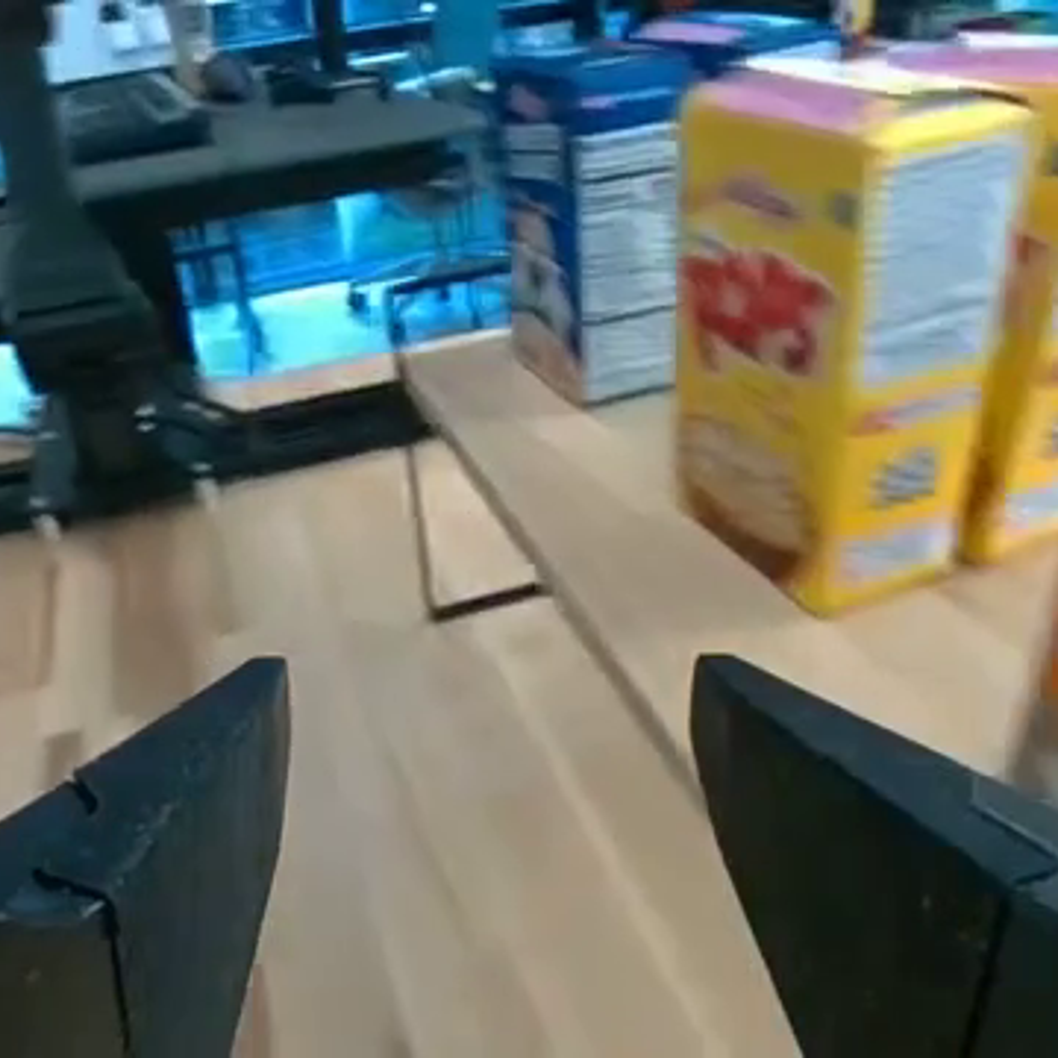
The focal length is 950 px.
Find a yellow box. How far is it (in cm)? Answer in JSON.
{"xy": [853, 163], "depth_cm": 19.4}
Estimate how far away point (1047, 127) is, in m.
0.208
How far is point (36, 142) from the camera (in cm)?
57.0
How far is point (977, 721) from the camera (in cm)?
21.3
